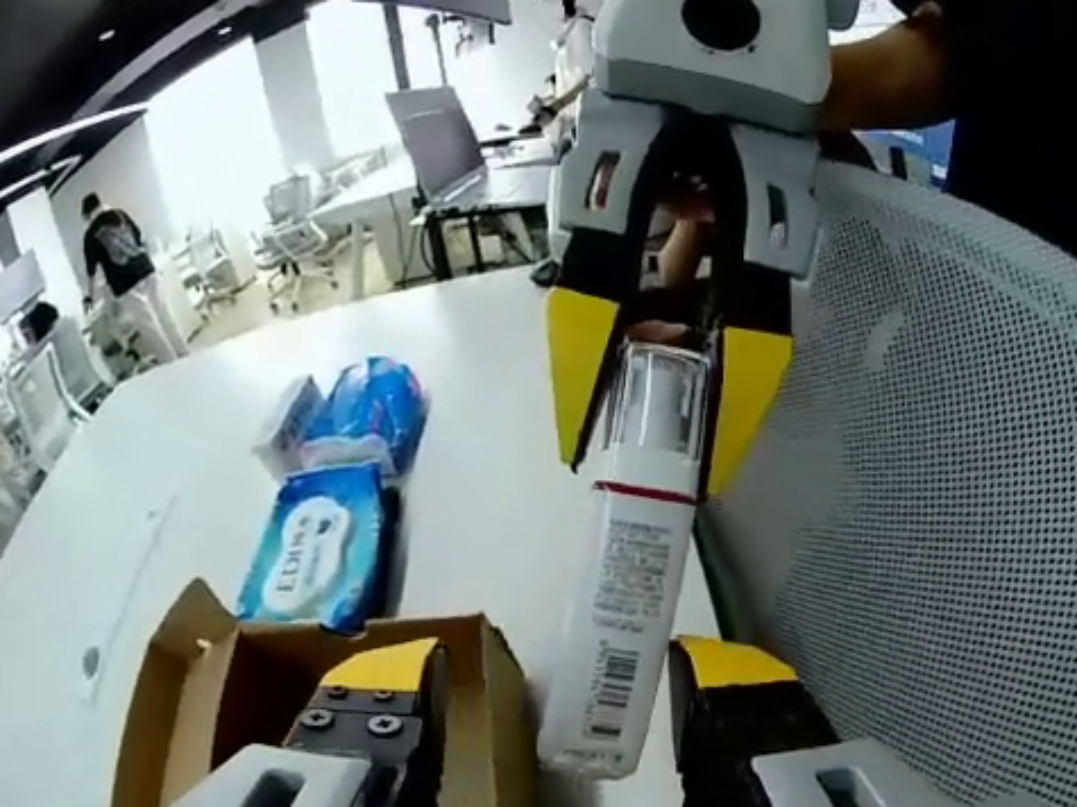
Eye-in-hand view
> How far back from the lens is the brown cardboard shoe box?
0.183 meters
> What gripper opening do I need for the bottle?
0.024 meters
